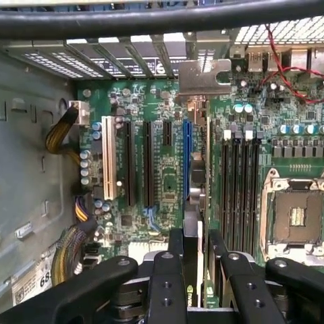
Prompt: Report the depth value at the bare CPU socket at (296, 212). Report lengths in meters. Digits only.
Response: 0.275

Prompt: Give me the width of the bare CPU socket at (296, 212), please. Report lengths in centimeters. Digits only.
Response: 4.9

